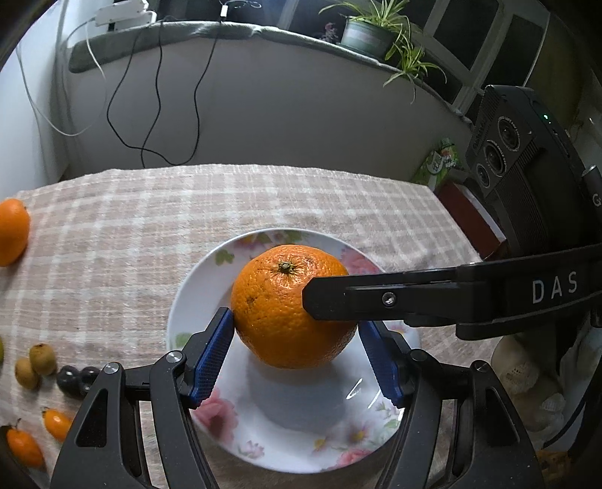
(1) How far does the floral plate at pixel column 286, row 444 sit from pixel column 329, row 239 (centimetres)?
Solution: approx. 16.3 cm
(2) what is distance of pixel column 369, row 230 to the camera
I need it in centimetres.
Solution: approx. 28.0 cm
(3) How far is pixel column 301, row 423 from where the picture was taken (centimetres)?
Solution: approx. 11.9 cm
(4) how far past pixel column 250, row 87 is pixel column 450, row 97, depth-wise
I need it in centimetres.
Solution: approx. 87.7 cm
(5) Could you estimate how far the floral plate at pixel column 286, row 444 is from the camera (centimetres)?
Solution: approx. 10.1 cm
(6) Work out how far pixel column 329, row 239 is from the camera's viewpoint. I need it in centimetres.
Solution: approx. 20.0 cm
(7) Which is farther from the spot the photo was taken from, pixel column 282, row 431 or pixel column 479, row 347?
Solution: pixel column 479, row 347
(8) In the actual world, pixel column 250, row 87 is how far from pixel column 479, row 347 (centimetres)?
Solution: approx. 63.2 cm
